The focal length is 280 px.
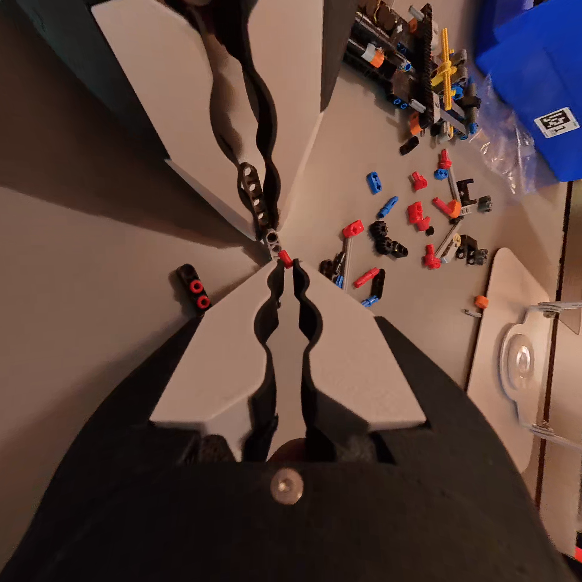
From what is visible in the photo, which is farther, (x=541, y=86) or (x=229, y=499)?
(x=541, y=86)

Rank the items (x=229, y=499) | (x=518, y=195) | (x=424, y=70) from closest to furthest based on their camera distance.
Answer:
1. (x=229, y=499)
2. (x=424, y=70)
3. (x=518, y=195)

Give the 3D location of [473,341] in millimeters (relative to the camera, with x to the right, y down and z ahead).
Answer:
(184, 52, 288)

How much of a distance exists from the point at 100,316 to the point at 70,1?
10.2 cm

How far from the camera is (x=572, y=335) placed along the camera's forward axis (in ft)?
1.457

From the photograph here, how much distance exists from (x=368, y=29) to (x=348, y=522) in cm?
24.0

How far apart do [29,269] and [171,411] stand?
9.5cm

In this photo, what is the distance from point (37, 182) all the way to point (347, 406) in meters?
0.142

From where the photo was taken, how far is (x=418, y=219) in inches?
9.11

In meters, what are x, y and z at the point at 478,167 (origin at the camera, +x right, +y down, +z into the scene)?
(0.198, -0.130, 0.300)

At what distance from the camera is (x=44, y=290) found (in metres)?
0.113

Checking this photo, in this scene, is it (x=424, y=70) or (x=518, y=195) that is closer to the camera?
(x=424, y=70)

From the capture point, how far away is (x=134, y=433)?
6.1cm

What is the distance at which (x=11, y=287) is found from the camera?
0.108 m

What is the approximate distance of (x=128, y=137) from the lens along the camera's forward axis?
0.426 ft

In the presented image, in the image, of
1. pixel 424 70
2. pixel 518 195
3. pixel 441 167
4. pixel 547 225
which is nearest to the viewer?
pixel 424 70

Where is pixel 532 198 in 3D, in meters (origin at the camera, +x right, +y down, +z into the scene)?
(0.316, -0.121, 0.373)

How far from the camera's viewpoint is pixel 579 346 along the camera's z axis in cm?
45.8

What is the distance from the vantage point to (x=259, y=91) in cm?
10.6

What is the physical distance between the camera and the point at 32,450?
0.360 ft

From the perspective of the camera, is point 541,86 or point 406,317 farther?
point 541,86

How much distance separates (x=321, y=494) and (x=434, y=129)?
29.8 cm

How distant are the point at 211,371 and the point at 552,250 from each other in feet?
1.703
